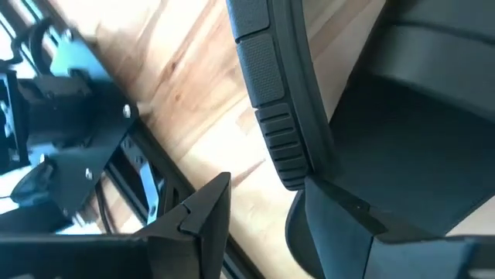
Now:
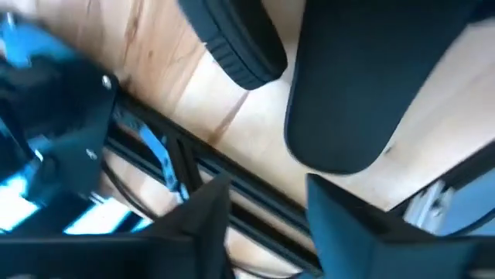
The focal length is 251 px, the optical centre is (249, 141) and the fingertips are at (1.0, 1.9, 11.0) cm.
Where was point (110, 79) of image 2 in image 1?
[132, 109]
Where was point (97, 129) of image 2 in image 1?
[102, 152]
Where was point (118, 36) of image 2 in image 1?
[155, 72]
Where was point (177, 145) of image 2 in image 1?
[172, 194]
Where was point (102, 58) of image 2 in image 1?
[133, 87]
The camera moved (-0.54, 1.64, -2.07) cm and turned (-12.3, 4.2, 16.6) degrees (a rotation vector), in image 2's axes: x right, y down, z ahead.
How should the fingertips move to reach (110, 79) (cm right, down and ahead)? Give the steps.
Same point in image 1: (132, 109)
Lens distortion: small
With the camera's turn undone = (132, 109) rotated by (12.3, -4.2, -16.6) degrees = (91, 91)
Disparity in x = 91 - 110 = -19 px
Pixels from centre = 91 - 249 = -158 px
Depth = (focal length * move right - pixels from centre * move ahead) / disparity = (251 * (-0.54) - (-158) * (-2.07)) / (-19) = (-135.54 - 327.06) / (-19) = -462.6 / (-19) = 24.3 cm
Right of the camera = (x - centre x) * depth / focal length = (110 - 249) * 24.3 / 251 = -13.5 cm
Down from the camera = (y - centre y) * depth / focal length = (79 - 141) * 24.3 / 251 = -6.0 cm
Offset = (right, down, depth) - fingertips = (-13.5, -6.0, 24.3) - (1.0, 1.9, 11.0) = (-14.5, -7.9, 13.3) cm
Is that point where the fingertips would close? no
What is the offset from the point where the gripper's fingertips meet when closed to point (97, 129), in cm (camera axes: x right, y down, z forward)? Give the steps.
Same point in image 1: (102, 152)
Lens distortion: small
With the camera's turn undone = (102, 152) rotated by (12.3, -4.2, -16.6) degrees = (79, 144)
Disparity in x = 79 - 97 = -18 px
Pixels from centre = 79 - 249 = -170 px
Depth = (focal length * move right - pixels from centre * move ahead) / disparity = (251 * (-0.54) - (-170) * (-2.07)) / (-18) = (-135.54 - 351.9) / (-18) = -487.44 / (-18) = 27.1 cm
Right of the camera ≈ -16.6 cm
Down from the camera ≈ -1.3 cm
Offset = (right, down, depth) - fingertips = (-16.6, -1.3, 27.1) - (1.0, 1.9, 11.0) = (-17.6, -3.2, 16.1) cm
Is that point where the fingertips would close? no
